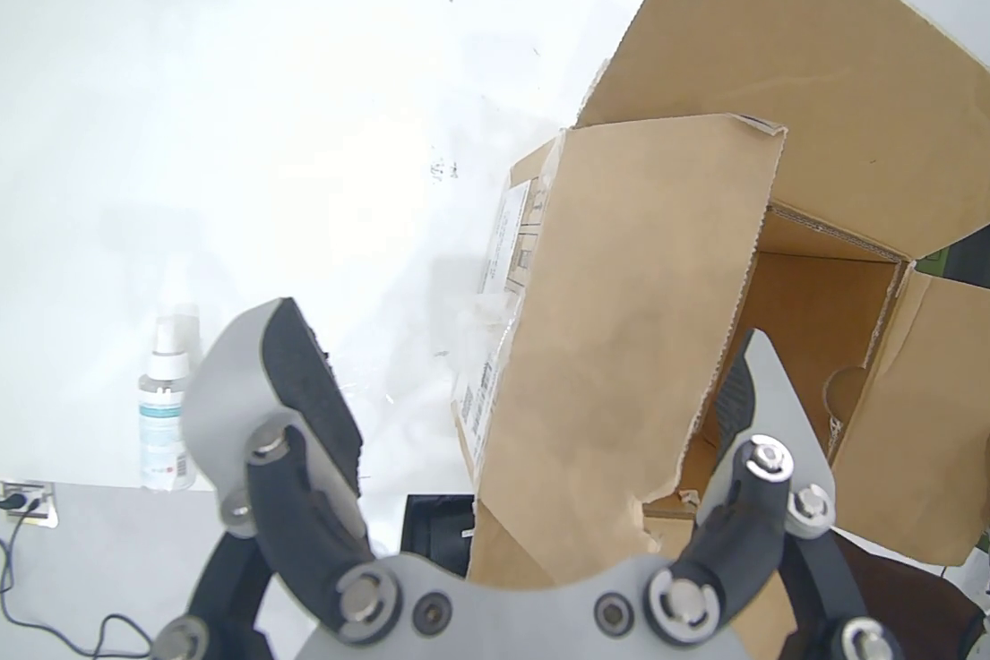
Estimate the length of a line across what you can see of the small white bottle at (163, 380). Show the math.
True size ≈ 13.8 cm
Opposite edges: (161, 318), (168, 490)
Size in pixels = sqrt((168 - 161)^2 + (490 - 318)^2) = 172 px
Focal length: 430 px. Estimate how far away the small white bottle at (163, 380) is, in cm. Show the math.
Distance from the camera = focal length * true size / size in pixels = 430 * 13.8 / 172 = 34.5 cm
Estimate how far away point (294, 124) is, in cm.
33.7
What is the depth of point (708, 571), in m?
0.064
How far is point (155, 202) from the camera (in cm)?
31.9
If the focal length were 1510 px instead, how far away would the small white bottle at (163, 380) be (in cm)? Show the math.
Distance from the camera = focal length * true size / size in pixels = 1510 * 13.8 / 172 = 121.2 cm
